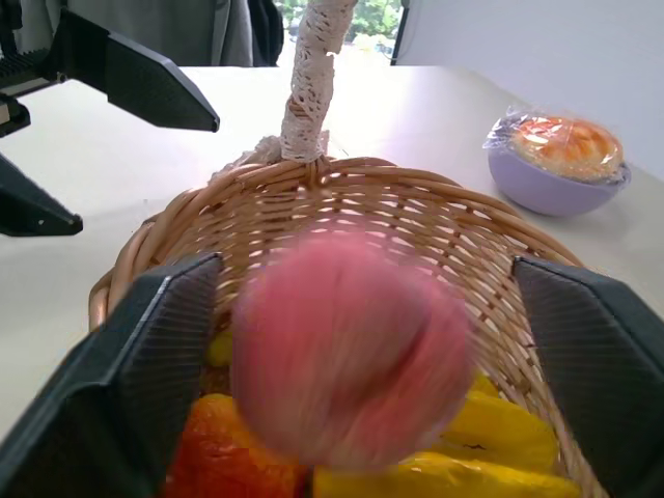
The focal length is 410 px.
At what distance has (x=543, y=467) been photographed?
156mm

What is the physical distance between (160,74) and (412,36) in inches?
42.34

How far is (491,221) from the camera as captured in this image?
0.651 ft

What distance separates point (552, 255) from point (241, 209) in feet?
0.461

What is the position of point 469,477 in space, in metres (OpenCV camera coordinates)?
(0.048, 0.077, 0.136)

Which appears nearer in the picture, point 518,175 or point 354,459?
point 354,459

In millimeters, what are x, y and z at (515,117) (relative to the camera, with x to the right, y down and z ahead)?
(197, -136, 425)

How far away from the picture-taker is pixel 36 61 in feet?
0.505

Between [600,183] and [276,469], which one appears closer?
[276,469]

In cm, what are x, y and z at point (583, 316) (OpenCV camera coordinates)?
(4.6, 1.2, 7.3)

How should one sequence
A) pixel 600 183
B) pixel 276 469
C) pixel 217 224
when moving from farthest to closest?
pixel 600 183, pixel 217 224, pixel 276 469

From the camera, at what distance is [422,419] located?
0.304 ft

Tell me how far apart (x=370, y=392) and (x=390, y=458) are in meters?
0.016

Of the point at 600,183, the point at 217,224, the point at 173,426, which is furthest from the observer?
the point at 600,183

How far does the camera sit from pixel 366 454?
0.089 metres

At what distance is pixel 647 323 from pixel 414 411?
0.048m

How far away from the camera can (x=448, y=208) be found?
205 mm

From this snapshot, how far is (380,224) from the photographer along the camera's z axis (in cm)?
21.9

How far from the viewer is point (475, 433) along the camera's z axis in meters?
0.162

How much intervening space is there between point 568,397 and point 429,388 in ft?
0.092

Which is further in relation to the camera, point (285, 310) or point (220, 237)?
point (220, 237)

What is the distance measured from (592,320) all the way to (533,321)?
0.073ft

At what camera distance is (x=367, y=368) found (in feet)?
0.299
